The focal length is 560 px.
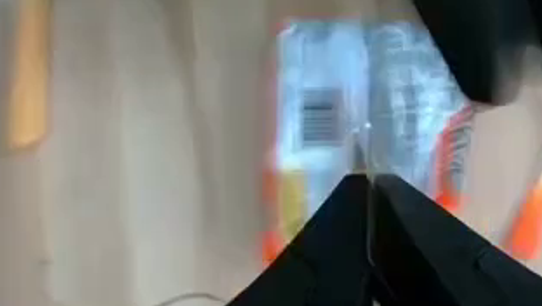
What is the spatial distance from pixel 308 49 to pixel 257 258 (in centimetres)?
11.0

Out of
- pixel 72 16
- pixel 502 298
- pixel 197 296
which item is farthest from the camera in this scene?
pixel 72 16

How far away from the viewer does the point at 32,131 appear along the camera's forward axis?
321 mm

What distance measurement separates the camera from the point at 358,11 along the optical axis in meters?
0.34

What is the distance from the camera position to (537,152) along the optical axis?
0.998 ft

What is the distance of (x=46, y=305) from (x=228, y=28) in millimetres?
176

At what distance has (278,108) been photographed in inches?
11.21

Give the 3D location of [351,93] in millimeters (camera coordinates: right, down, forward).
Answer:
(41, -30, 279)

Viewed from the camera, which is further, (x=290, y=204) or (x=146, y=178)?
(x=146, y=178)

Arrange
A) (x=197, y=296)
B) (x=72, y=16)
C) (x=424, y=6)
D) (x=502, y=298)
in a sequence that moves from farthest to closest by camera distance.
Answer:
(x=72, y=16), (x=197, y=296), (x=424, y=6), (x=502, y=298)

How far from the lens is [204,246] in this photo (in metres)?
0.30

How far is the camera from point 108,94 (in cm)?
32.9

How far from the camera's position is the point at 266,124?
0.32 metres

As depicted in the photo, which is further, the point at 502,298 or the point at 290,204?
the point at 290,204

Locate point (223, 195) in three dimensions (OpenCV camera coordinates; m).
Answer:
(-0.024, 0.022, 0.309)

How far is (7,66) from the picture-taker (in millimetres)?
337

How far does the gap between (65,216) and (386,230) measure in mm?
257

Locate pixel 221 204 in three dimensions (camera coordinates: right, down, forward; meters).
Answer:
(-0.025, 0.027, 0.307)

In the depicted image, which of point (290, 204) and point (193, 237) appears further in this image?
point (193, 237)

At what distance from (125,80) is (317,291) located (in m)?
0.28

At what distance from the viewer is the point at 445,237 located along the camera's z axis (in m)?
0.08

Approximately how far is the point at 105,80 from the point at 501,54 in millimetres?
283

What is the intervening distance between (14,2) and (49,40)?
36mm
